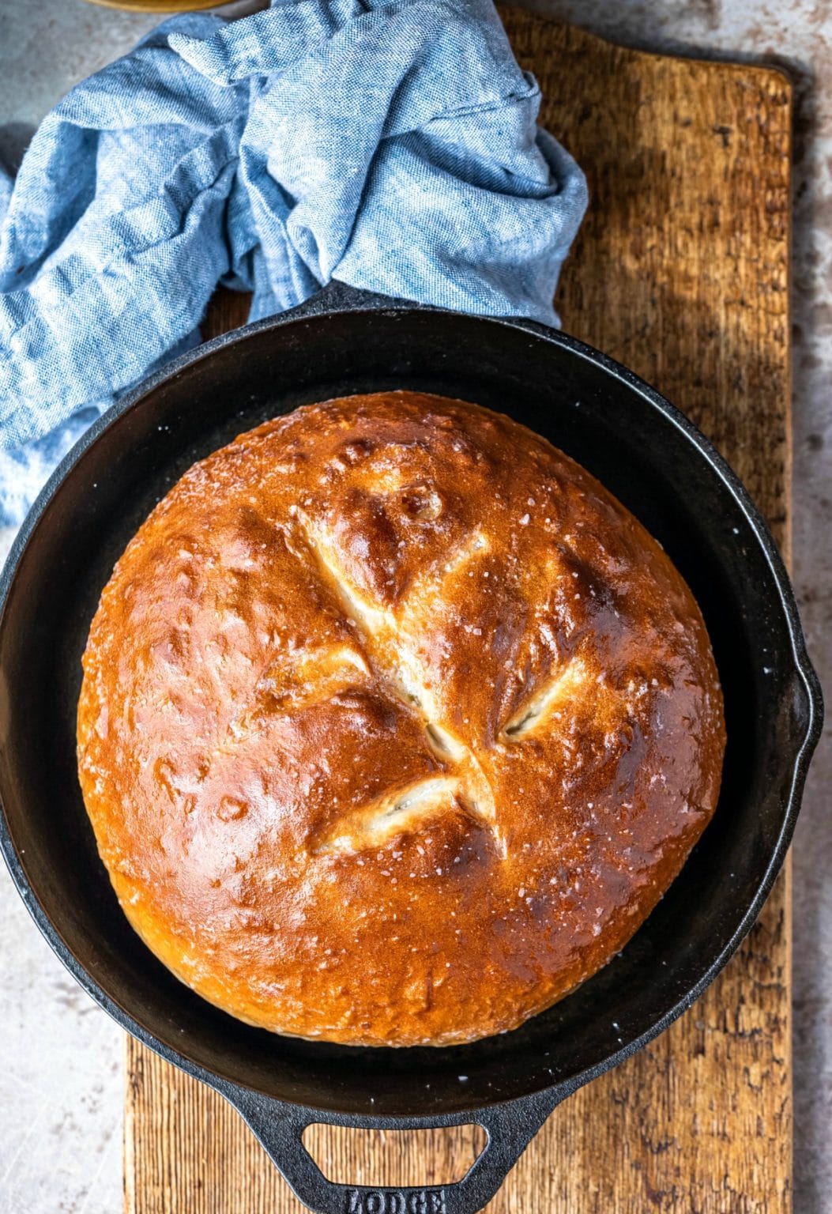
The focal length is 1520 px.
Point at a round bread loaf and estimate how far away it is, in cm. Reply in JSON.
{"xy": [393, 722], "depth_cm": 55.1}
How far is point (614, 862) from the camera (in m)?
0.571
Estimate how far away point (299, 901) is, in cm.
55.4
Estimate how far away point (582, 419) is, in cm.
67.3
